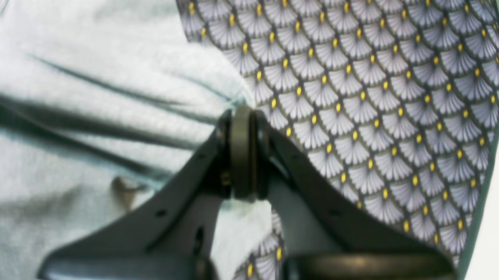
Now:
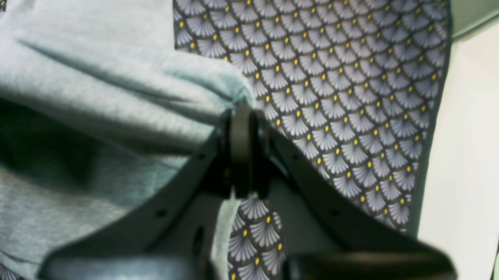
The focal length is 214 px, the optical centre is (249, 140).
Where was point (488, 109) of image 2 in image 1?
out of view
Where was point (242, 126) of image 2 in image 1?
on the gripper
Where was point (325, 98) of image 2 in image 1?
[349, 98]
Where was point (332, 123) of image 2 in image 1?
[360, 133]
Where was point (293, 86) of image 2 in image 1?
[305, 88]
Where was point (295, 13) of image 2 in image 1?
out of view
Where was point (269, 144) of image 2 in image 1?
on the gripper
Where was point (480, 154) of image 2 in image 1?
out of view
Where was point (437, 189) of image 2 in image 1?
out of view
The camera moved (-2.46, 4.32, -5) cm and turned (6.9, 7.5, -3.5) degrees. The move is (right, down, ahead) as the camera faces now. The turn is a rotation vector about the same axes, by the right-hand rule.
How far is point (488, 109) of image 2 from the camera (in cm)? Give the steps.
Match in image 1: out of view, so can't triangulate
Estimated depth: about 33.0 cm
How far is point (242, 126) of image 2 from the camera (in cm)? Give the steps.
Match in image 1: it moves with the camera, so can't triangulate
Estimated depth: about 9.4 cm
